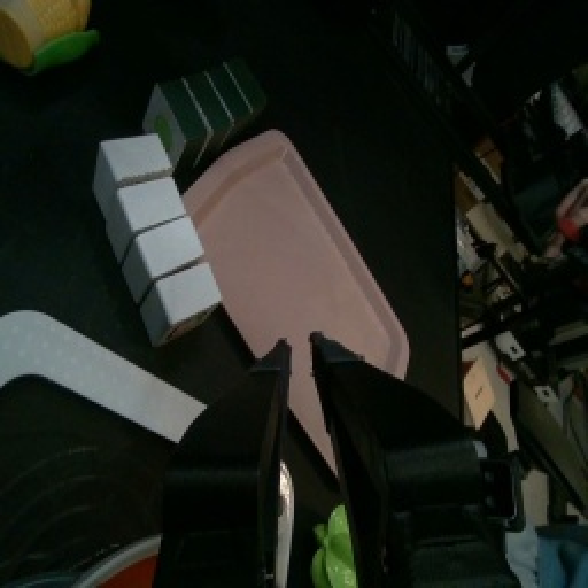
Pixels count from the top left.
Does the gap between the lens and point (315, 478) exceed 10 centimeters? yes
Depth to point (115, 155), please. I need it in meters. 0.196
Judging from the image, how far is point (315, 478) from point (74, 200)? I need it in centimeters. 20.9
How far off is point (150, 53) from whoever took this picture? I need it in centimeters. 26.8
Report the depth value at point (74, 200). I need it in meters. 0.209
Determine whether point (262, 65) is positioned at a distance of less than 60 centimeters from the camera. yes
